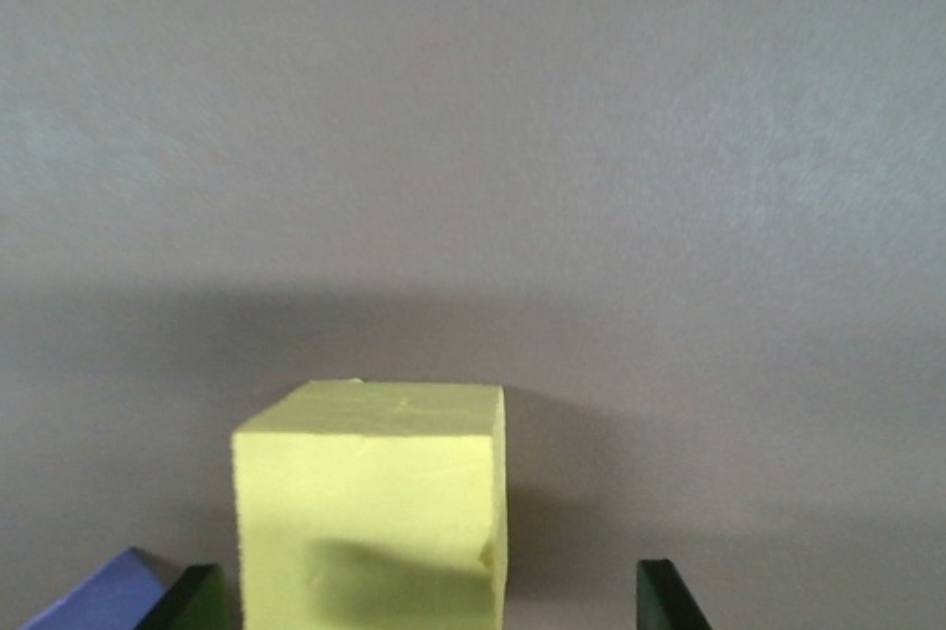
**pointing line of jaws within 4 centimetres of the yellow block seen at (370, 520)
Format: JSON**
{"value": true}

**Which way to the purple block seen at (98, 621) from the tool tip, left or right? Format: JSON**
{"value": "left"}

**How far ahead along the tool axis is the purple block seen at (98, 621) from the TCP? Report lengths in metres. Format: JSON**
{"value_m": 0.043}

